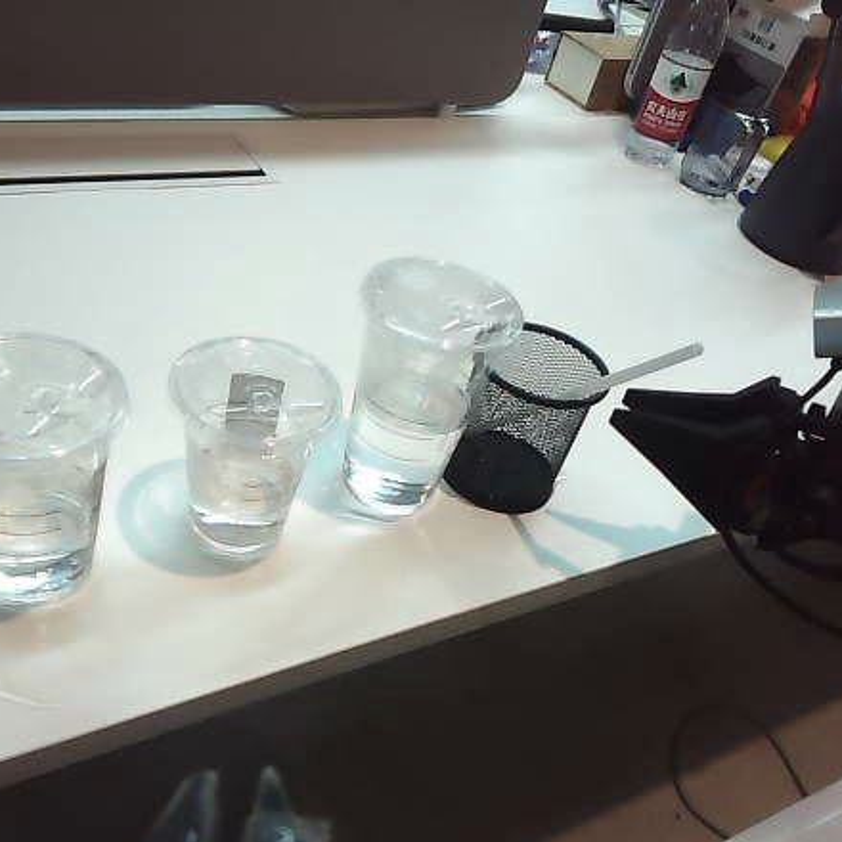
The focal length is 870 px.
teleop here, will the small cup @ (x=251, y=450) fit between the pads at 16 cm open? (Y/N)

Y

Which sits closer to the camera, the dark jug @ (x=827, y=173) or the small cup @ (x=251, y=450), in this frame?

the small cup

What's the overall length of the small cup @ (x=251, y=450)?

120 mm

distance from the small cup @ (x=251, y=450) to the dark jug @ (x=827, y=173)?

794 mm

